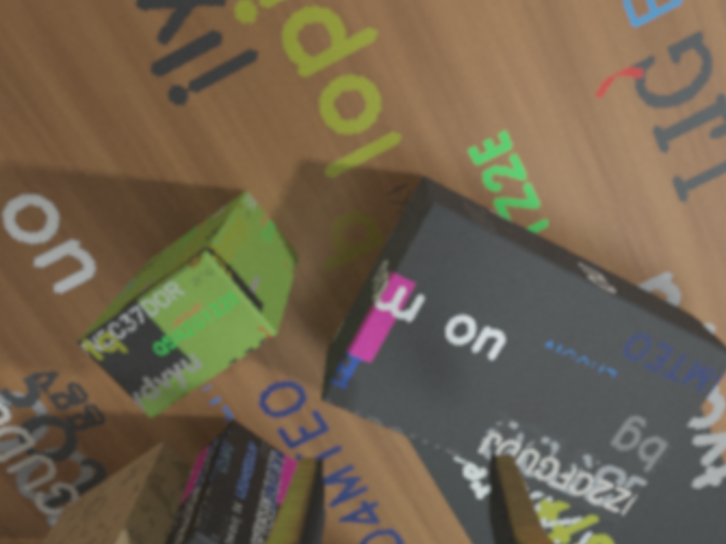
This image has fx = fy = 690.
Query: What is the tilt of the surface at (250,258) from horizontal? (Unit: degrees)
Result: about 90 deg
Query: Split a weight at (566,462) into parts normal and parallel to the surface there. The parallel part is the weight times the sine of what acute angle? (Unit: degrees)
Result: about 0 deg
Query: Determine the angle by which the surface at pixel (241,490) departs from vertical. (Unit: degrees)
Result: about 0 deg
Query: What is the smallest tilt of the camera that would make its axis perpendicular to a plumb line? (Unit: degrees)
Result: about 69 deg
